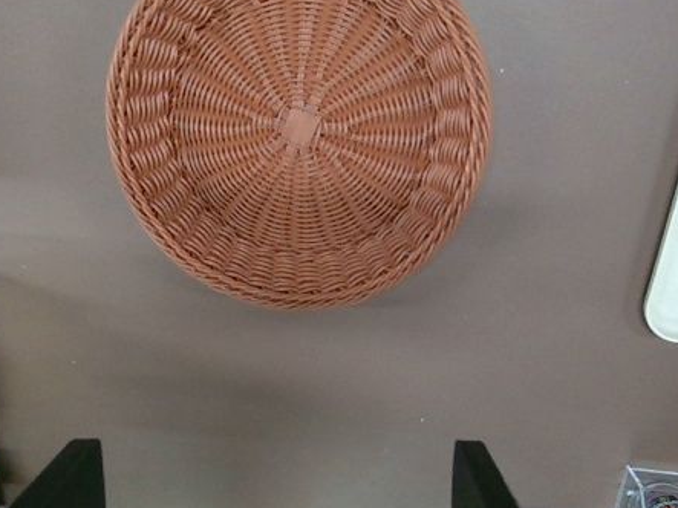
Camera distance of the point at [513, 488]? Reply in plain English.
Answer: The depth at the point at [513, 488] is 59.3 cm.
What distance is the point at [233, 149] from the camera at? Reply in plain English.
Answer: The distance between the camera and the point at [233, 149] comes out to 50.3 cm.
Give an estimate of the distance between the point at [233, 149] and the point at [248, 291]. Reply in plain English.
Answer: In the real scene, the point at [233, 149] and the point at [248, 291] are separated by 12.2 cm, point to point.
